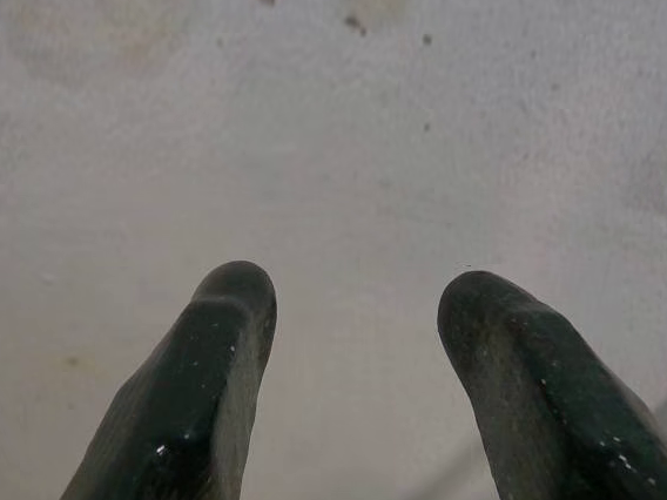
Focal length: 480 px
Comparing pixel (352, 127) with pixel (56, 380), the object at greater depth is pixel (56, 380).
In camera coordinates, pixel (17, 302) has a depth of 24.0 centimeters.
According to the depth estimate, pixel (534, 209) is 20.7 centimeters from the camera.
